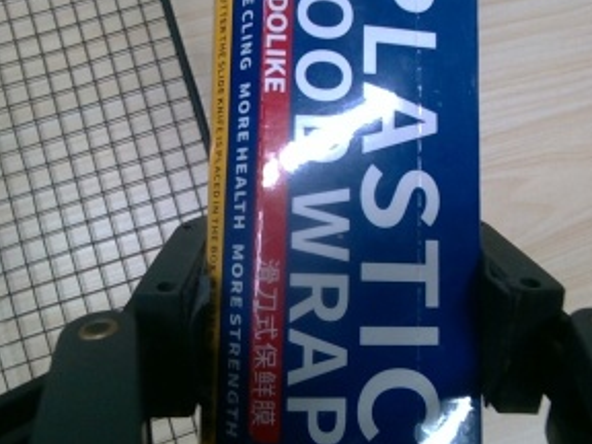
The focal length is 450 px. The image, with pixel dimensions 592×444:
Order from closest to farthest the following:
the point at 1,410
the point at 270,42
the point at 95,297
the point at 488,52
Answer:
the point at 1,410 → the point at 270,42 → the point at 95,297 → the point at 488,52

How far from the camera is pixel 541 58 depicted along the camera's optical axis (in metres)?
0.28

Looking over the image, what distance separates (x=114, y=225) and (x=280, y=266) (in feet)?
0.66

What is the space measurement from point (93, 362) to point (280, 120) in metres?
0.05

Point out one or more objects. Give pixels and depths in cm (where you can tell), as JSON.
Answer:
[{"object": "wire basket", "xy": [25, 177]}, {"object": "plastic wrap box", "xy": [344, 218], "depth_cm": 8.1}]

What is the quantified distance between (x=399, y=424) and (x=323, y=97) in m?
0.06

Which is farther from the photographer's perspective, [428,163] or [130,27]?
[130,27]

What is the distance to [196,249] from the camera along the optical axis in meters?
0.08

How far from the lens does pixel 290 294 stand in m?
0.08

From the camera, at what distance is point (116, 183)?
10.00 inches

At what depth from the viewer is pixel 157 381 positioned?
0.07m

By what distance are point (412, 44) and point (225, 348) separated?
2.65 inches

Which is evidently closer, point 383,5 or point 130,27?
point 383,5

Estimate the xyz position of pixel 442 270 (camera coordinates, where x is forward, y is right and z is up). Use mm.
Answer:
(82, 27, -9)

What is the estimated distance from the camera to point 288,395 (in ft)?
0.25

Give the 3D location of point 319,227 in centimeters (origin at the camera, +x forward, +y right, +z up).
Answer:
(8.0, 0.4, -0.1)

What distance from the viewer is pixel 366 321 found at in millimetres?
80

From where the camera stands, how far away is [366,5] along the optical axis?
0.284ft
